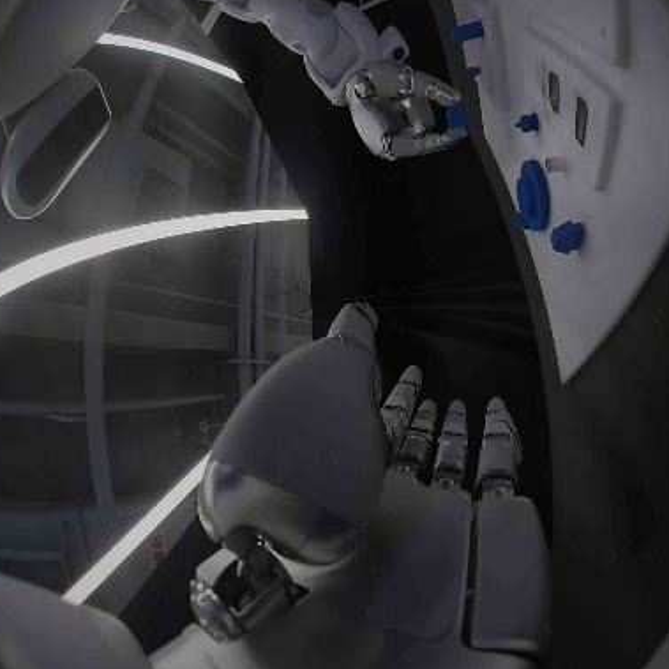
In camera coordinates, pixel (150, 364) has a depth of 1.89 m.
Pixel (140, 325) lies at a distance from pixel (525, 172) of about 2.21 m.
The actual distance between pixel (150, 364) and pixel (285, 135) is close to 1.95 m.
